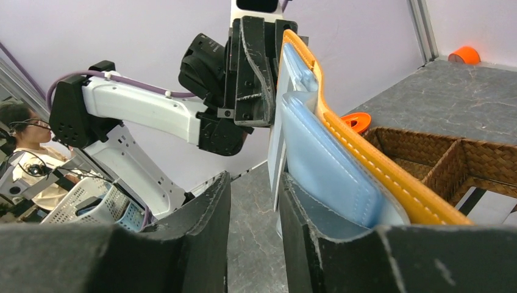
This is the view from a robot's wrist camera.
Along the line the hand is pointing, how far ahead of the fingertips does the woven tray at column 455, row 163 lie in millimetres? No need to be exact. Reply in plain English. Estimated 142 mm.
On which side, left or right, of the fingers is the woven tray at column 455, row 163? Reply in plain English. Easy: right.
